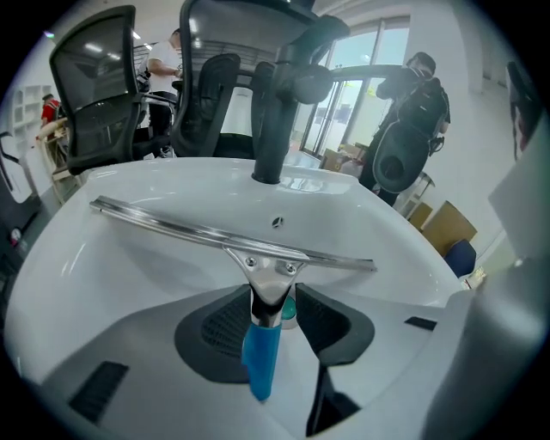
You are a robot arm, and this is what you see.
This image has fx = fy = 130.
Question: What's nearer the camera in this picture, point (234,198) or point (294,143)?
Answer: From the camera's viewpoint, the closer of point (234,198) and point (294,143) is point (234,198).

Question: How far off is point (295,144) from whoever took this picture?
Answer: The estimated depth of point (295,144) from the camera is 3.74 meters.

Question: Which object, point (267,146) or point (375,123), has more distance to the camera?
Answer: In this photo, of point (267,146) and point (375,123), the more distant one is point (375,123).

